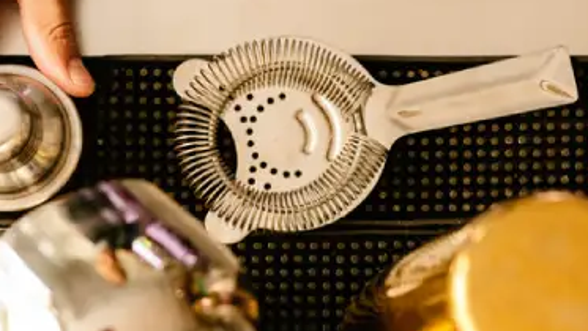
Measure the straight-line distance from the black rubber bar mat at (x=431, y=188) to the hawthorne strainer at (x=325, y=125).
5.5 cm.

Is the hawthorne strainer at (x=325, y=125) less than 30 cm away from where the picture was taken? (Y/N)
N.

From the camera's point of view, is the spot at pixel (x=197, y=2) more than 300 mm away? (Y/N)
Y.

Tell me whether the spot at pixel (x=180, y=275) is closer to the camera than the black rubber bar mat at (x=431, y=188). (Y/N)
Y.

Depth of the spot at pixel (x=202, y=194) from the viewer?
56.9 cm.

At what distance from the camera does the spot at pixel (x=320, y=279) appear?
57.1 cm.

